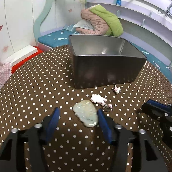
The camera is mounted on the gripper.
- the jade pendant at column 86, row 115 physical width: 3 centimetres
